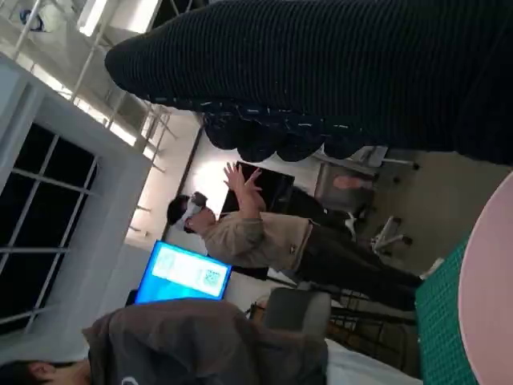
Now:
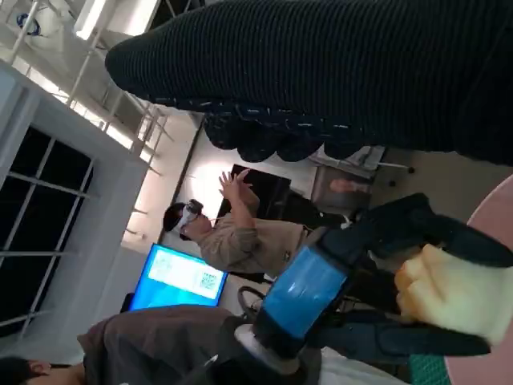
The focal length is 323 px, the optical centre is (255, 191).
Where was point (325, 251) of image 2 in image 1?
moved
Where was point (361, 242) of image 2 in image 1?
moved
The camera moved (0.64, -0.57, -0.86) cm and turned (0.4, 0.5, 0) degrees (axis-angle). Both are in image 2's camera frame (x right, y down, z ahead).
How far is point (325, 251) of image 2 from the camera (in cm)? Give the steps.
Same point in image 1: it moved, so can't triangulate
Depth by eye ≈ 18.2 cm
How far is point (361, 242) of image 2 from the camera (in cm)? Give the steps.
Same point in image 1: it moved, so can't triangulate
Depth by eye ≈ 17.9 cm
